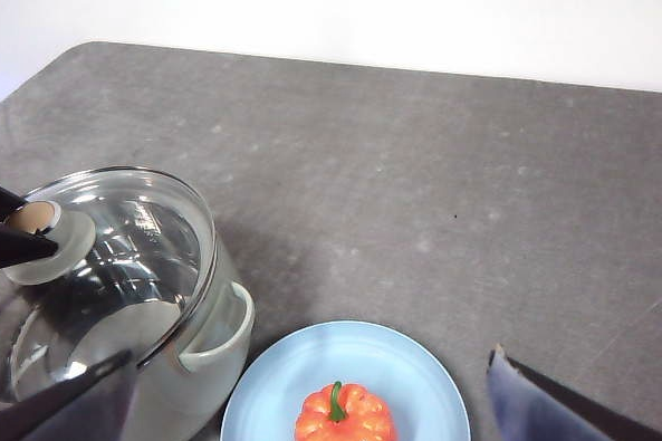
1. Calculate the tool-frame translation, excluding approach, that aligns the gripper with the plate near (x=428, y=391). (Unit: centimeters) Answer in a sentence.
Jog 9.9cm to the right and 18.4cm down.
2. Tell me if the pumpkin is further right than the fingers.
Yes.
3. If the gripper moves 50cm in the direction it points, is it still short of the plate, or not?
No.
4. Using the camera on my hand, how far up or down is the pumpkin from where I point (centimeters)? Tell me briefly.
Should be 17.6cm down.
